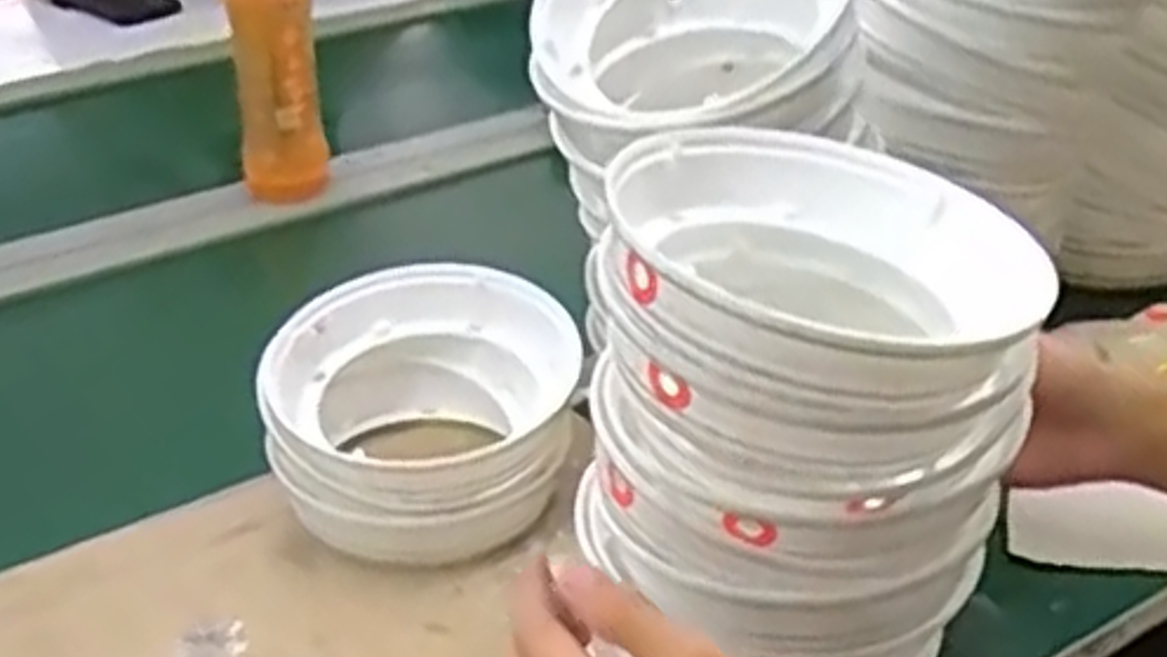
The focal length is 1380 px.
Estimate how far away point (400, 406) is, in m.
0.665
